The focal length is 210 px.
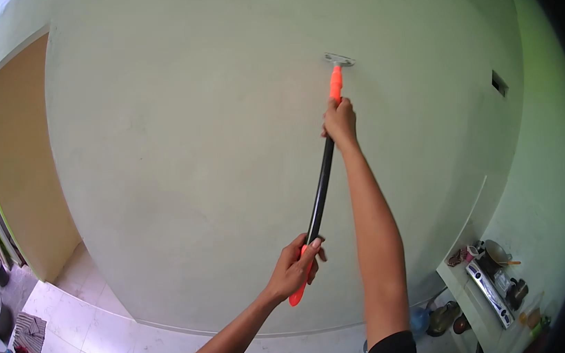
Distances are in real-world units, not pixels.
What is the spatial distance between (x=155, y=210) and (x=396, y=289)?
763mm

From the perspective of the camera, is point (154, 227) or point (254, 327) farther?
point (154, 227)

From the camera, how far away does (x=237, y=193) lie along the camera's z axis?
0.692 metres

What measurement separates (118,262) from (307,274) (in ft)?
3.133

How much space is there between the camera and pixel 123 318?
1039 millimetres

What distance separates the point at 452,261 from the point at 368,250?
1461 millimetres

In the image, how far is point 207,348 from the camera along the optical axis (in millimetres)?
262

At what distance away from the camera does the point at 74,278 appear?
1257mm

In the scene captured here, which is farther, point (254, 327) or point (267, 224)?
point (267, 224)

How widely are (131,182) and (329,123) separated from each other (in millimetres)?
666

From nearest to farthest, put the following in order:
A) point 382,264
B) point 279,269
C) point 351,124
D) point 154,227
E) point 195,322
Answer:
point 382,264 < point 279,269 < point 351,124 < point 154,227 < point 195,322

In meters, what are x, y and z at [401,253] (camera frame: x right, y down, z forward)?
(0.198, 0.124, 0.293)

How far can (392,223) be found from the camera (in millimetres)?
317

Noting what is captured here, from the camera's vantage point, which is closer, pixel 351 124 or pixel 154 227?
pixel 351 124

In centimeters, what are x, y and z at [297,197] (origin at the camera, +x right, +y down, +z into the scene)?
(5.2, 7.4, 74.8)

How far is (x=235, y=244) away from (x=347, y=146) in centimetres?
61.6

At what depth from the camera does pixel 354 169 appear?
369 mm

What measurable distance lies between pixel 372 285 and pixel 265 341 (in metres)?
1.462

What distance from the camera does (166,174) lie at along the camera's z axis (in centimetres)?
62.1

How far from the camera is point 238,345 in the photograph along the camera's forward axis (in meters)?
0.278

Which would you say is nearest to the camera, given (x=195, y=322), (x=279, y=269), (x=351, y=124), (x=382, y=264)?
(x=382, y=264)

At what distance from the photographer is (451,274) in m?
1.061

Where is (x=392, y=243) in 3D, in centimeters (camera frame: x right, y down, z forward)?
(18.0, 10.6, 29.8)
